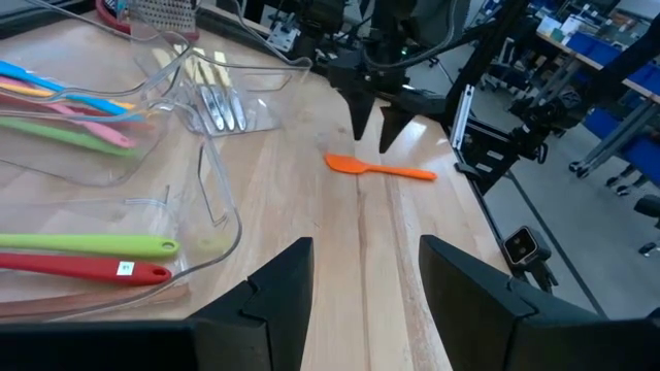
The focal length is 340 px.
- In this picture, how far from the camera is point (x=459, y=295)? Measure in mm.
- Point (x=459, y=295) sits about 77 millimeters away.
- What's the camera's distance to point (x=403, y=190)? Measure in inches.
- Its depth is about 20 inches.
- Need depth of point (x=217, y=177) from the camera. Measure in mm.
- Depth: 379 millimeters.
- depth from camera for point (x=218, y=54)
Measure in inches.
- Approximately 23 inches.
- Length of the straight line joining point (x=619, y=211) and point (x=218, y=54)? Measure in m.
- Just about 3.76 meters.
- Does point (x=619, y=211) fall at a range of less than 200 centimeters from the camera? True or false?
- false
